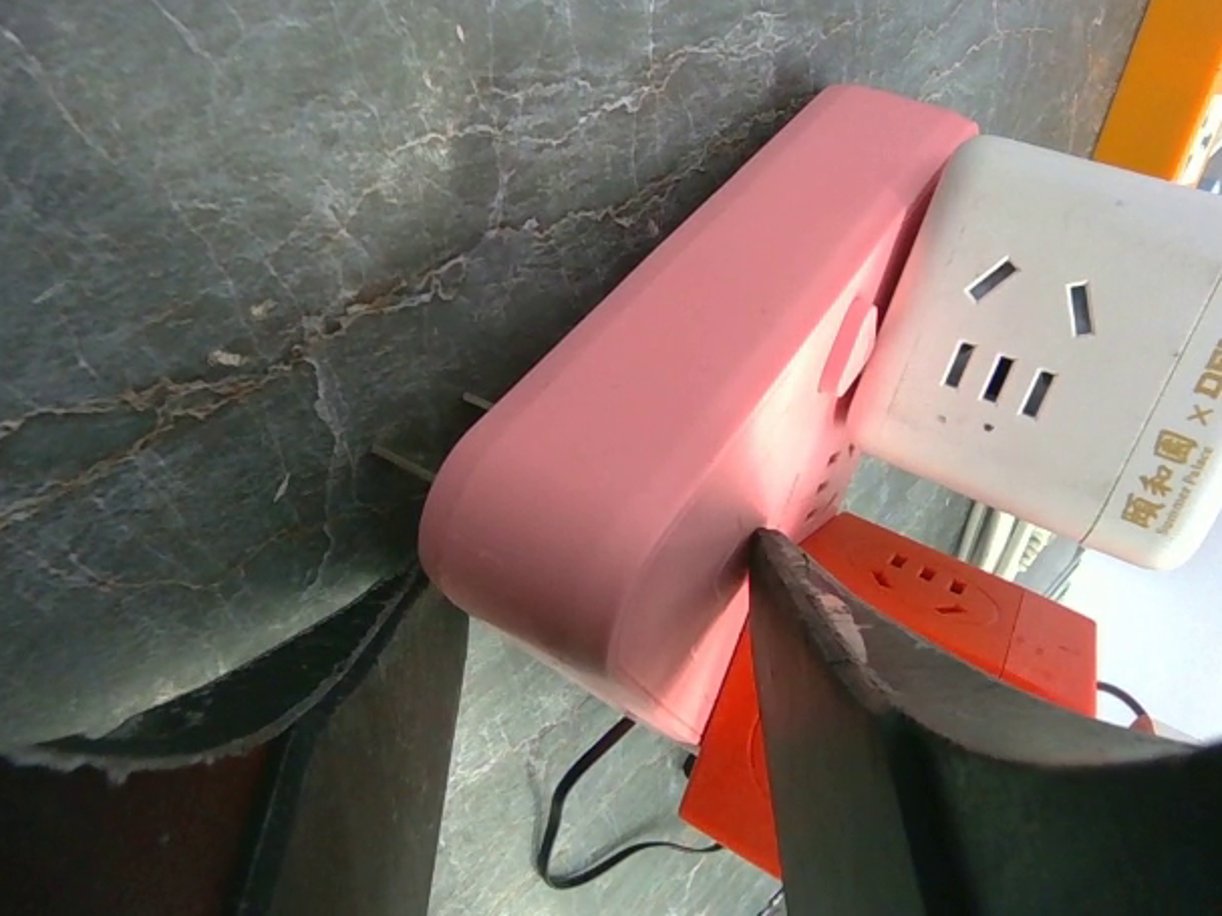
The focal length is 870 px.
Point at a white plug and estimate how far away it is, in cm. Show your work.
Pixel: (1114, 300)
Opposite edges: (1025, 517), (1162, 182)
Size in the image = √((1162 − 1025)² + (517 − 182)²) = 362 px
Physical size ≈ 5.5 cm
Distance = focal length × physical size / size in the image = 870 × 5.5 / 362 = 13.2 cm
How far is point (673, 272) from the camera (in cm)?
13.5
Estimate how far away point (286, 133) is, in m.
0.101
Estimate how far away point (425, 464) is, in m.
0.140
